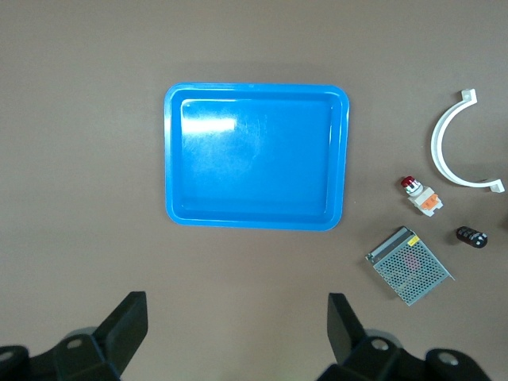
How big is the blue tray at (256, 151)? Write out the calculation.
Physical size ≈ 33.0 cm
Edge pixels: (165, 151), (345, 158)
Size in the image = √((345 − 165)² + (158 − 151)²) = 180 px
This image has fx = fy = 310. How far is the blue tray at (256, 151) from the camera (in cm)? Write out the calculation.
Depth = focal length × physical size ÷ size in the image = 310 × 33.0 ÷ 180 = 56.8 cm
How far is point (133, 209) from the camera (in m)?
0.619
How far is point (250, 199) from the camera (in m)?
0.603
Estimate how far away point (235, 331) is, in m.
0.649
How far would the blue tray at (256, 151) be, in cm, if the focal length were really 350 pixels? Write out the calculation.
Depth = focal length × physical size ÷ size in the image = 350 × 33.0 ÷ 180 = 64.2 cm
